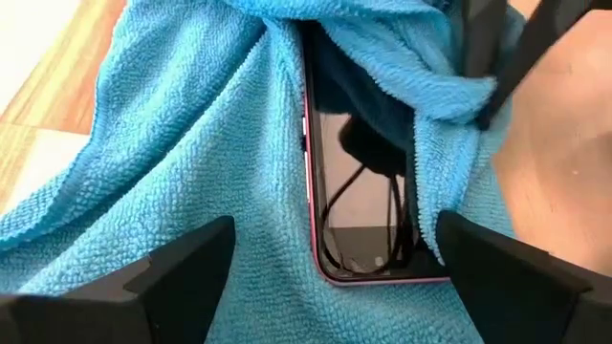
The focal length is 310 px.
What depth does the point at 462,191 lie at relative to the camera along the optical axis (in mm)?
108

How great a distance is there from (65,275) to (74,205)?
3.0 cm

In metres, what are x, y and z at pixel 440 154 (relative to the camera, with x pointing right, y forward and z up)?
(0.048, 0.113, 0.008)

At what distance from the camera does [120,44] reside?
13.1 cm

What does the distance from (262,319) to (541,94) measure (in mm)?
154

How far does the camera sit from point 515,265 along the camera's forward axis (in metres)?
0.07

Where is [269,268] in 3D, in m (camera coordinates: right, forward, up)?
(-0.014, 0.108, -0.033)

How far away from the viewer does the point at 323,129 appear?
128mm

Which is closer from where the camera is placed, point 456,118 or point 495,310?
point 495,310

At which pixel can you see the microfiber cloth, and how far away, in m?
(172, 143), 0.122 m

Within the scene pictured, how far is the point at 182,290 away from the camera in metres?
0.07

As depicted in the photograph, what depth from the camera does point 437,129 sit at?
11.6cm

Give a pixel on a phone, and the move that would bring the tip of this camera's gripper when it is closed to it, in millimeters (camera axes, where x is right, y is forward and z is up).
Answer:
[359,210], offset (9, 8, 6)

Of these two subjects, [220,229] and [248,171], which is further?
[248,171]

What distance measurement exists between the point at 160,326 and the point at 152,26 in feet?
0.42

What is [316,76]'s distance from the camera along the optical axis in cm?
13.5

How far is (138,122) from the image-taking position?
122 mm

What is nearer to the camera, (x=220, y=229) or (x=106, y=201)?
(x=220, y=229)

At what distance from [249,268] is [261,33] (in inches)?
4.04
